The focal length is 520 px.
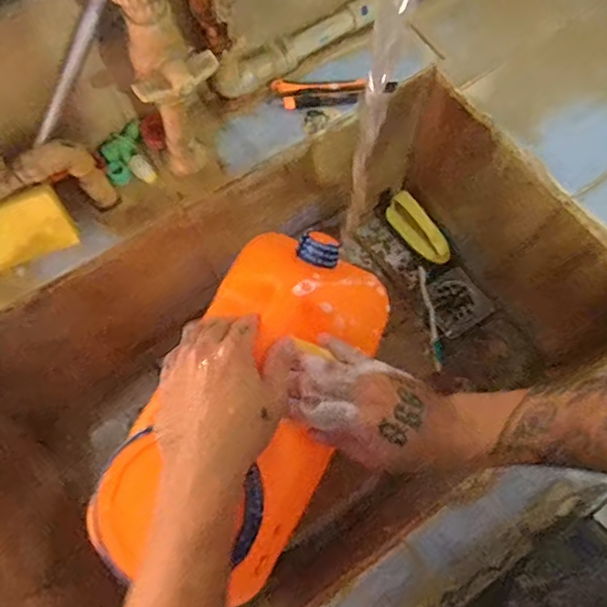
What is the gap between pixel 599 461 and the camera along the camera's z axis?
39.1 cm

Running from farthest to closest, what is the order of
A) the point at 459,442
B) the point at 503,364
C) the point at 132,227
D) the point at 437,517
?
the point at 503,364 → the point at 132,227 → the point at 437,517 → the point at 459,442

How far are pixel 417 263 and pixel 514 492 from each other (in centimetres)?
45.7

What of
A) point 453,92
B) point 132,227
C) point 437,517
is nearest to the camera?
point 437,517

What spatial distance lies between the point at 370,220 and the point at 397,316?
0.190 m

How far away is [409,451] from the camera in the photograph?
42.1 cm

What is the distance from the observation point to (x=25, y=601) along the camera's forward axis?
534mm

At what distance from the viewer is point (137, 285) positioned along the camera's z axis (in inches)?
28.30

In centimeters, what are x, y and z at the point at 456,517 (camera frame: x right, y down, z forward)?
(14.7, 20.6, 50.1)

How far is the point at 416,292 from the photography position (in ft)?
2.858

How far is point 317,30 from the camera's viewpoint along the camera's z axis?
675 millimetres

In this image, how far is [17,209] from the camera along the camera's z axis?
1.820 ft

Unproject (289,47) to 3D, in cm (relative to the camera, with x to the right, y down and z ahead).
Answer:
(-1.8, -32.3, 66.0)

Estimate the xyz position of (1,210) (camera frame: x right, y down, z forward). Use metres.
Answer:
(-0.316, -0.097, 0.546)

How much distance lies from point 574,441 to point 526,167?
386mm

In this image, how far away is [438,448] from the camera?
1.390 ft

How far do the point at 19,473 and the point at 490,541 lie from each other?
0.614 meters

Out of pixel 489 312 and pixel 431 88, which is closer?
pixel 431 88

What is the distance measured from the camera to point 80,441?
806mm

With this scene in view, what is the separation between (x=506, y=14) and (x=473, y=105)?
7.81 inches

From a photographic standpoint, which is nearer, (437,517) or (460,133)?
(437,517)

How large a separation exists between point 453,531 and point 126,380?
56.5 centimetres

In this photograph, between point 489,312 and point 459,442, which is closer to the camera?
point 459,442
